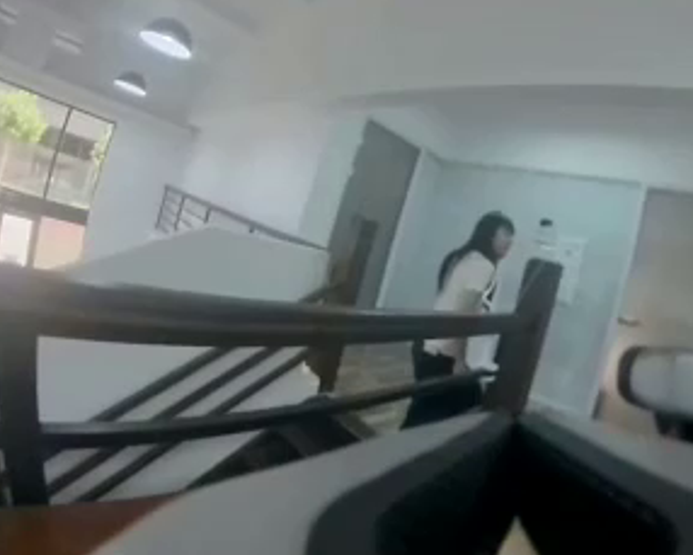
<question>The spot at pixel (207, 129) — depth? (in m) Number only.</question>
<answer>6.23</answer>
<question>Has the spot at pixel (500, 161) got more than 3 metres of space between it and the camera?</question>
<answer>yep</answer>
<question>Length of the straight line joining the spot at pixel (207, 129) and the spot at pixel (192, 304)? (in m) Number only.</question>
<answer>6.49</answer>
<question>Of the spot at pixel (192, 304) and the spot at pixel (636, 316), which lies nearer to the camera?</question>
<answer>spot at pixel (192, 304)</answer>
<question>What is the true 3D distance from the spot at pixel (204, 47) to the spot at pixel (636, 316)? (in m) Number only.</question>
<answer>7.01</answer>
